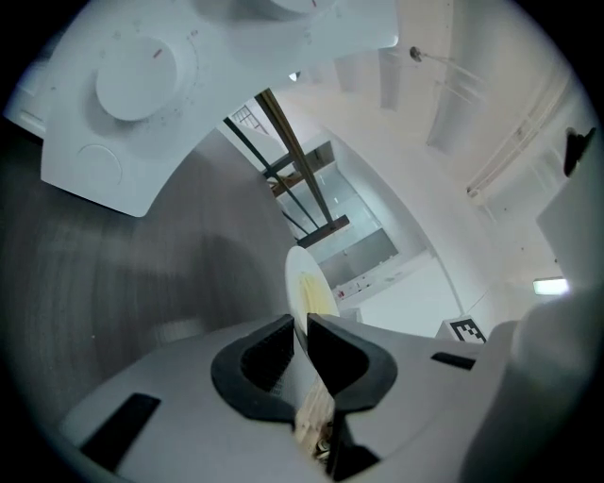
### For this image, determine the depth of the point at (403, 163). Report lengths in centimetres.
209.2

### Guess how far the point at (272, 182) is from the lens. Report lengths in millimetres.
2851

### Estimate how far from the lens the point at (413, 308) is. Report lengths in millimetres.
1656

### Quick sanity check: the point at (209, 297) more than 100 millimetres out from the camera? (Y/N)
Y.

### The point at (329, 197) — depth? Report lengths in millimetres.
4591

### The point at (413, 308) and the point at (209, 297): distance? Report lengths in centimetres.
247.7

